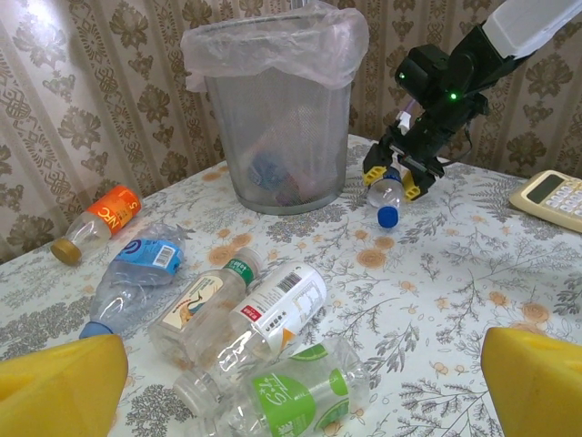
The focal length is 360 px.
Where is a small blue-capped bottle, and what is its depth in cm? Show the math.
Location: (386, 191)
Endpoints: (386, 173), (386, 228)
Apparent span = 228 - 173 = 55 px
Real span ≈ 9.1 cm
Distance = focal length * real span / apparent span = 360 * 9.1 / 55 = 59.6 cm
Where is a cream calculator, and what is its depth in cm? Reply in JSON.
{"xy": [550, 196], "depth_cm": 54.5}
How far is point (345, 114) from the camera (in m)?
0.560
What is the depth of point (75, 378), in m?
0.074
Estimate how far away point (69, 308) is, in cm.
47.4
